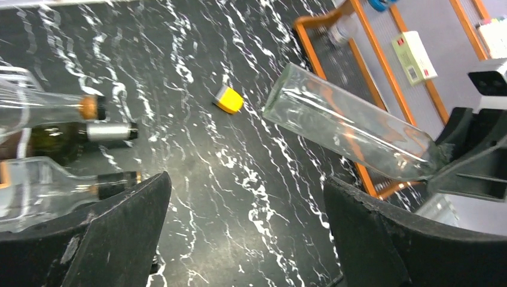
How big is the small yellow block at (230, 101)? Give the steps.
Physical size ≈ 5.4 cm
Edges: (218, 92), (240, 108)
Size in pixels = √((240 - 218)² + (108 - 92)²) = 27 px
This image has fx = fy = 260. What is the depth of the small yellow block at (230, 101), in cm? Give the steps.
Distance = focal length × physical size / size in pixels = 260 × 5.4 / 27 = 52.0 cm
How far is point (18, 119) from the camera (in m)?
0.278
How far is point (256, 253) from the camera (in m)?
0.490
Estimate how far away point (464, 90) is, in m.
0.632
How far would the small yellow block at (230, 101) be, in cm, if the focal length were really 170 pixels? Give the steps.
Distance = focal length × physical size / size in pixels = 170 × 5.4 / 27 = 34.0 cm
